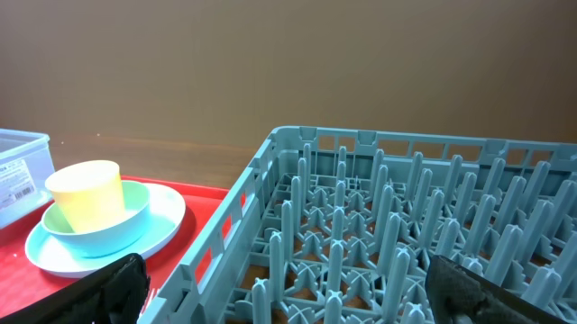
Question: In the hand cam, gripper up or down to aim squarely at the red tray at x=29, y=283?
Answer: Down.

Question: Determine the axial distance between the fingertips and the red tray.
Answer: 156 millimeters.

Question: How far should the hand move laterally to line up with the small light blue bowl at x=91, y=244?
Answer: Left: 214 millimeters.

Question: Do I correct left or right to get aligned with the yellow cup?
Answer: Left.

Question: What's the along-axis gap between the gripper tips and the yellow cup?
Answer: 213 millimeters.

Question: Do we move right or left to line up with the red tray?
Answer: Left.

